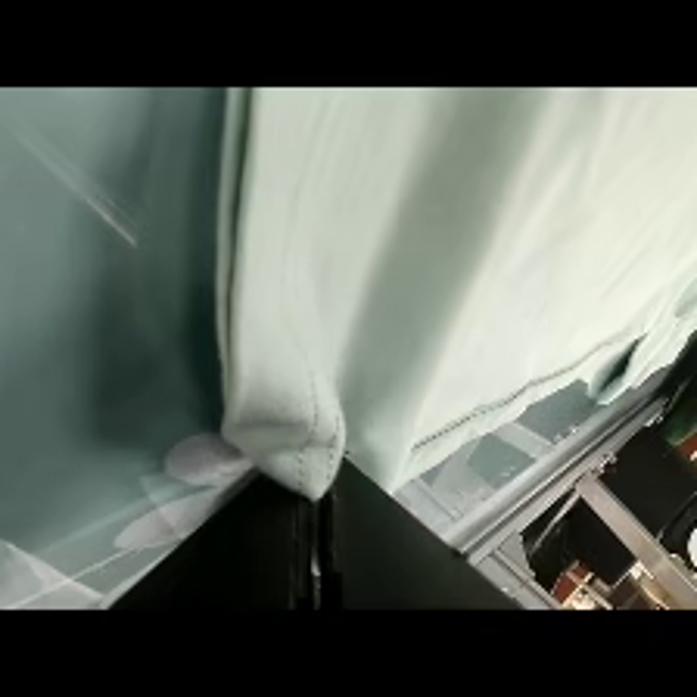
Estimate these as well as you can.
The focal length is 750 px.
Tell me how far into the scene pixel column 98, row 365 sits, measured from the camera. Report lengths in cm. 11.5
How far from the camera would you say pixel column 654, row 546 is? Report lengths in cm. 58.8
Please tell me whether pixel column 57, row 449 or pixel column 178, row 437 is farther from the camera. pixel column 178, row 437
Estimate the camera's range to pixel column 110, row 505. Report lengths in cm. 14.1
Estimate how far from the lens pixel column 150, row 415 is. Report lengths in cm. 13.3
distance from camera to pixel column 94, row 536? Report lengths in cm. 14.4
